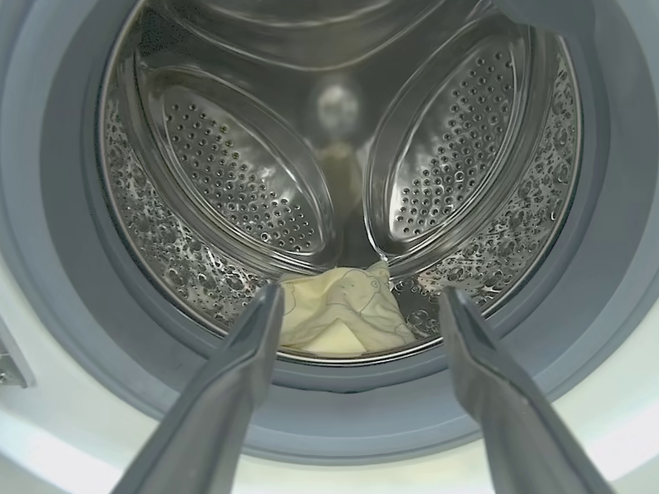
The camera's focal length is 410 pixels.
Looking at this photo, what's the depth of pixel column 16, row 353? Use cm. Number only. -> 22.1
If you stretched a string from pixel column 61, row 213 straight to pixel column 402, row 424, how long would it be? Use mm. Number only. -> 231
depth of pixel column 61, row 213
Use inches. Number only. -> 8.0
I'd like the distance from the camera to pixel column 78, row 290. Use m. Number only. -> 0.211
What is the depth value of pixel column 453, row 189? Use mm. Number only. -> 557
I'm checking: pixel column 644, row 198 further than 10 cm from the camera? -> yes
